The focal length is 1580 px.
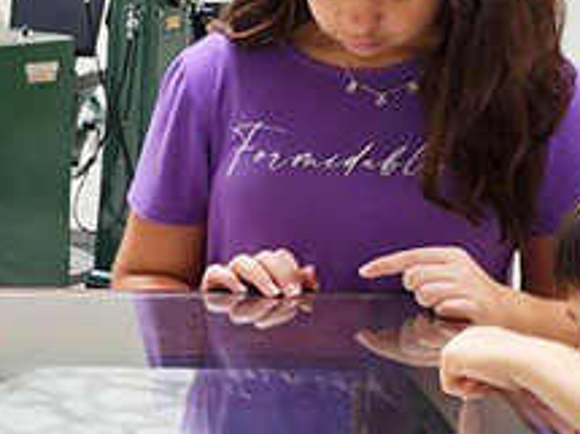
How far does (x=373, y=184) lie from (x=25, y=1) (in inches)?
207

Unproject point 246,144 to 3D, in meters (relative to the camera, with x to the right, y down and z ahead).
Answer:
(-0.04, -0.07, 1.46)

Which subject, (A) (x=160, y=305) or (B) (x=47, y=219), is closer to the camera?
(A) (x=160, y=305)

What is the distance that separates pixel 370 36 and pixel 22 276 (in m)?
3.14

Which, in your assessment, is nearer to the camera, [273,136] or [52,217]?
[273,136]

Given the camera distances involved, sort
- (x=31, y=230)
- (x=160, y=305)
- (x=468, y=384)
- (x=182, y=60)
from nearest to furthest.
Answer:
(x=468, y=384) → (x=160, y=305) → (x=182, y=60) → (x=31, y=230)

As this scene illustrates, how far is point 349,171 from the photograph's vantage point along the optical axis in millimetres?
1441

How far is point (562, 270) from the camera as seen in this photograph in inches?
43.0

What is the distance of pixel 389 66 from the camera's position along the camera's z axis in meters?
1.45

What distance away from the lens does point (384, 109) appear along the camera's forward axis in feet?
4.73

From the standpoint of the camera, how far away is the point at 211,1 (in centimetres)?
509

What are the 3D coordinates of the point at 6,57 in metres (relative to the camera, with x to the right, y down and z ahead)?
(-0.75, -0.42, 4.16)

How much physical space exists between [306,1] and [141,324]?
15.6 inches

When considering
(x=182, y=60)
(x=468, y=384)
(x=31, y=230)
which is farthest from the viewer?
(x=31, y=230)

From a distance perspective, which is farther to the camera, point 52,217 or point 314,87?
point 52,217

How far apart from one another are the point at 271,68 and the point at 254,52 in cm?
2

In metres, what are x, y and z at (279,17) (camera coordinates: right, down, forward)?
(-0.01, -0.18, 1.46)

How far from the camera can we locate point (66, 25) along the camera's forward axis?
6462 mm

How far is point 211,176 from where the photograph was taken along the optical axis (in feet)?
4.92

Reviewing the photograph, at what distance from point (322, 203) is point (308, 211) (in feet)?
0.05

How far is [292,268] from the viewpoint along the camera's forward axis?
1.32m

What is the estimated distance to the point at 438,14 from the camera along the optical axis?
1.36m

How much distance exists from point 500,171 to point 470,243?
0.08 metres
